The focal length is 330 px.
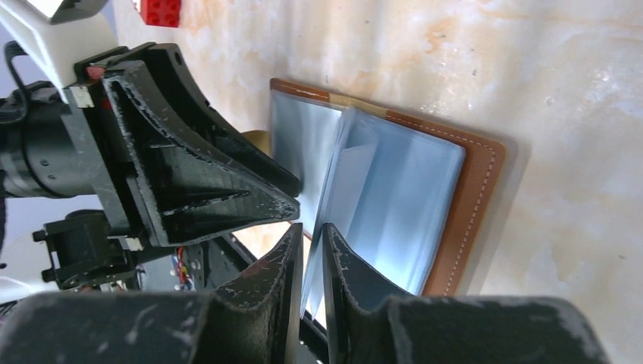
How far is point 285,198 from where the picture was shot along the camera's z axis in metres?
0.19

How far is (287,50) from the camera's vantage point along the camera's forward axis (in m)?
0.21

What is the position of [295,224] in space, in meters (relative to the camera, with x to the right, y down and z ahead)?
(-0.011, 0.017, 0.141)

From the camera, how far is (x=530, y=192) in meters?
0.12

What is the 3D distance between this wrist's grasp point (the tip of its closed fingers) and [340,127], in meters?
0.07

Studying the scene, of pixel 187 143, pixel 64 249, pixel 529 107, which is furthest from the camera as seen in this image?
pixel 64 249

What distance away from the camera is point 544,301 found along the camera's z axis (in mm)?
34

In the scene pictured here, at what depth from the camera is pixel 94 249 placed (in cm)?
37.3

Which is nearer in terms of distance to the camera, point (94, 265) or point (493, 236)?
point (493, 236)

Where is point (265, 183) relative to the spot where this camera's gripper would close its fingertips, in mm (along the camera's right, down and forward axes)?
(-29, -21, 39)

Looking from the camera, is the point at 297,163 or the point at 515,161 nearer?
the point at 515,161

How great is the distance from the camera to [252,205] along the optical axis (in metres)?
0.20

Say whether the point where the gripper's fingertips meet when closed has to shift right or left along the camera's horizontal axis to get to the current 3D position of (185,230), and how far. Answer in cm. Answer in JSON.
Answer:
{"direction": "left", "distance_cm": 7.6}

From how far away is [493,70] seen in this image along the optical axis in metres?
0.12

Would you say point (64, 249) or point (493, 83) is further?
point (64, 249)

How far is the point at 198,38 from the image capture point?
0.31 metres

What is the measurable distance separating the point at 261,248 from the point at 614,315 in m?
0.25

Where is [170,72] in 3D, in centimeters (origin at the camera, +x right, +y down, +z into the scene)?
(-8.8, -6.5, 18.9)

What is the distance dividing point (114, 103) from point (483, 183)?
160 millimetres

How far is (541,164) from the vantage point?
0.390 feet

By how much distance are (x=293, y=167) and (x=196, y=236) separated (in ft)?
0.26

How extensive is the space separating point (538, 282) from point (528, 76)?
7.9 centimetres

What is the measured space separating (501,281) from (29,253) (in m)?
0.44

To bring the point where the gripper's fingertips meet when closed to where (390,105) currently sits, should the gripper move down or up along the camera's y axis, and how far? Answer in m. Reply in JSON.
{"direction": "up", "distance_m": 0.060}

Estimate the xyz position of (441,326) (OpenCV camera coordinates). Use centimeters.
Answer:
(1.2, 1.4, 3.2)

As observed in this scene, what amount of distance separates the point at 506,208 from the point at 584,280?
0.115ft

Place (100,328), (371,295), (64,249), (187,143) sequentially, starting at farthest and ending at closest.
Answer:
(64,249), (187,143), (371,295), (100,328)
